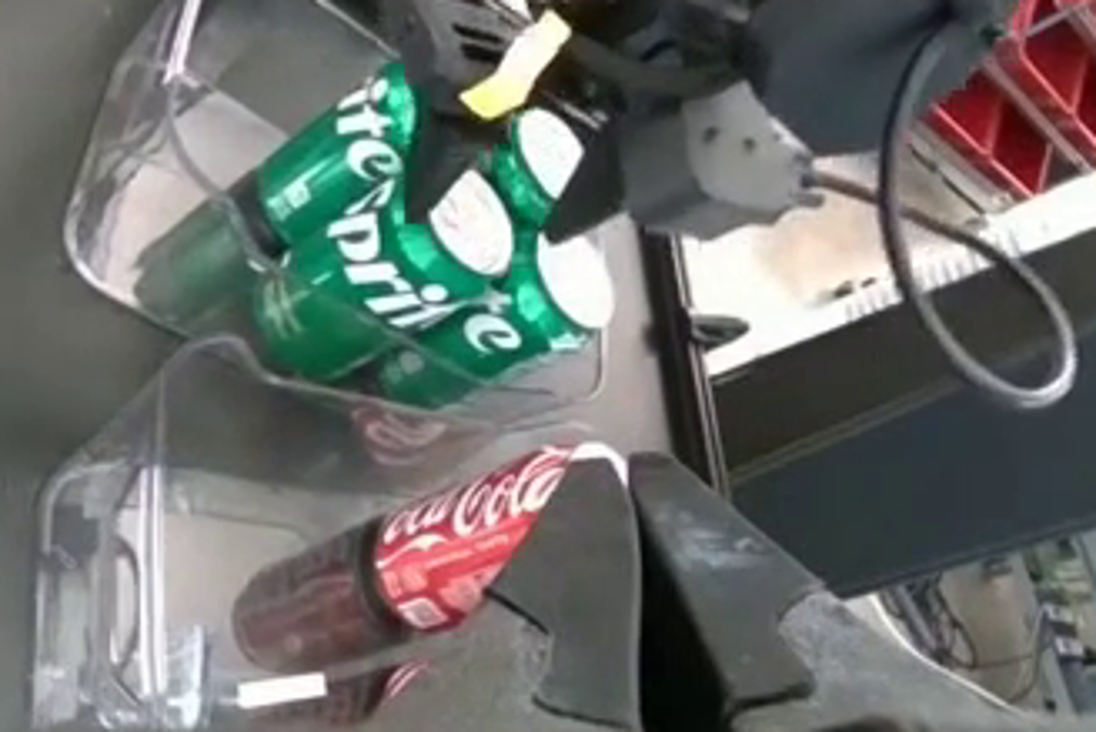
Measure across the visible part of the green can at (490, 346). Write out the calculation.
Actual size ≈ 11.7 cm
Opposite edges: (421, 406), (599, 254)
Apparent size = √((599 - 421)² + (406 - 254)²) = 234 px
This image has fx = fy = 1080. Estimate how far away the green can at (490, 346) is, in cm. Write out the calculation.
Depth = focal length · actual size / apparent size = 1080 · 11.7 / 234 = 54.0 cm
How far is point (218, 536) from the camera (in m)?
0.468
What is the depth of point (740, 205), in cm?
38.1
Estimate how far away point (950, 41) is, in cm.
31.5
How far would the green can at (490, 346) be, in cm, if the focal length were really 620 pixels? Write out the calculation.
Depth = focal length · actual size / apparent size = 620 · 11.7 / 234 = 31.0 cm
